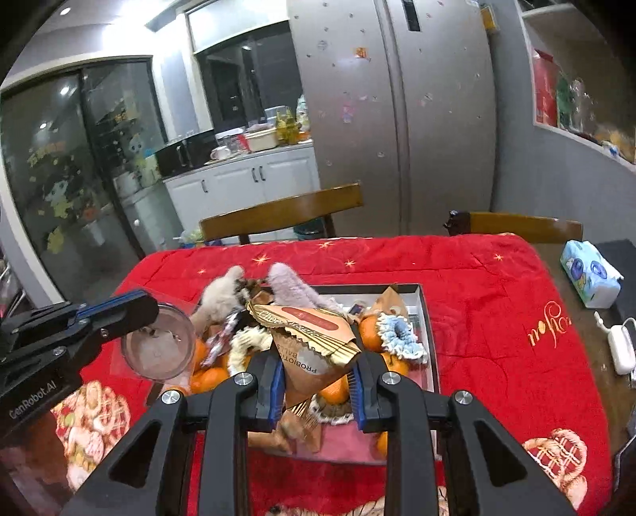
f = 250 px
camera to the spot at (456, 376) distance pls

22.2 cm or so.

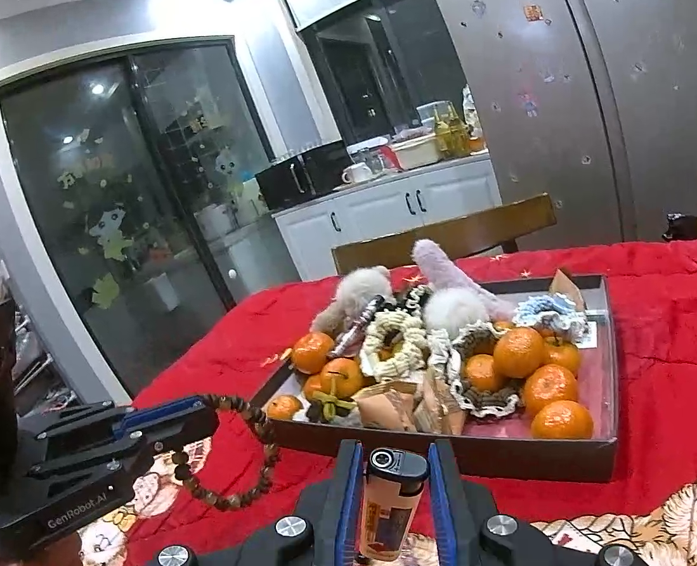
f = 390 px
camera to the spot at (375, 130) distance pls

222.2 cm or so.

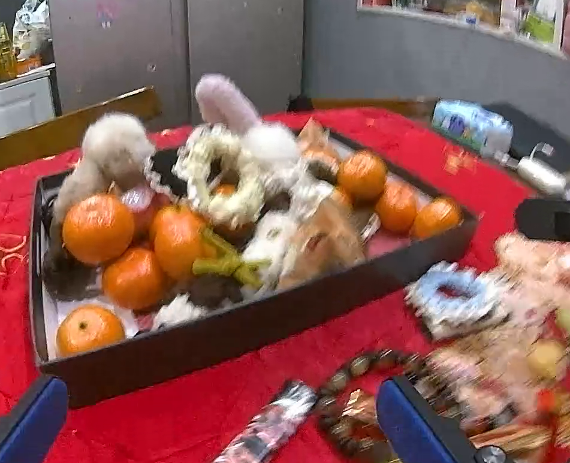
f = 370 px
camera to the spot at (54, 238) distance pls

20.1 cm or so.

